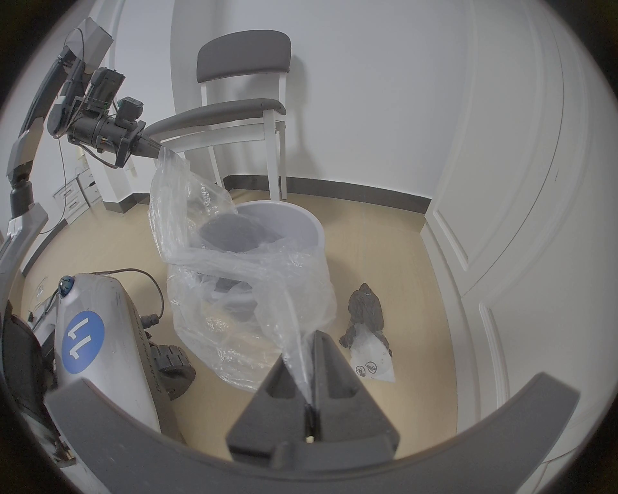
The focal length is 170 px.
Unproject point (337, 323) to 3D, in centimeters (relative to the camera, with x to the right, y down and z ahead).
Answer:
(7.0, 18.9, 38.9)

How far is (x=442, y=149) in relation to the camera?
56.9cm

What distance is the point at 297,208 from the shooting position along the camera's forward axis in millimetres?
312

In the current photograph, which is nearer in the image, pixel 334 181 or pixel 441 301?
pixel 441 301

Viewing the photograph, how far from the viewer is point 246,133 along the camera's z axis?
0.334 meters

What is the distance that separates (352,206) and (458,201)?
1.604 ft

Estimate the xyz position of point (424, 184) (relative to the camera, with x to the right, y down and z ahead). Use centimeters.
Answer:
(57.7, -31.3, 70.2)

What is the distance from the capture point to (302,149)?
0.747 m

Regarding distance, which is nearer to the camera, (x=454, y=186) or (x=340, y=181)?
(x=454, y=186)

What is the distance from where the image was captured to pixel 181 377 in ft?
0.696

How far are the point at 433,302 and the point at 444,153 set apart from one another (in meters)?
0.674

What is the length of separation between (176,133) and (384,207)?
3.057ft

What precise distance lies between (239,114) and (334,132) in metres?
0.504

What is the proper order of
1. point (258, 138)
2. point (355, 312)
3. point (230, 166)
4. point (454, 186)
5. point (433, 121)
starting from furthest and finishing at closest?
point (230, 166), point (433, 121), point (454, 186), point (258, 138), point (355, 312)

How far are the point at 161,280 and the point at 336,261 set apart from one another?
0.606 metres

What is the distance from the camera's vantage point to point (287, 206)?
321 mm

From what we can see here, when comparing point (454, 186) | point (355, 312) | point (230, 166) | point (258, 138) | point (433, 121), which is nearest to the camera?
point (355, 312)

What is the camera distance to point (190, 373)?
0.241 meters

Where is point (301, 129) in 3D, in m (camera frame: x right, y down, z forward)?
(-0.036, -0.552, 0.682)

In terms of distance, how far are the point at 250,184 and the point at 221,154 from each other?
0.808ft

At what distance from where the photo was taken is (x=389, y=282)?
477 mm

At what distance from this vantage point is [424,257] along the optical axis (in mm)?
554

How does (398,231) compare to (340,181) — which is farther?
(340,181)
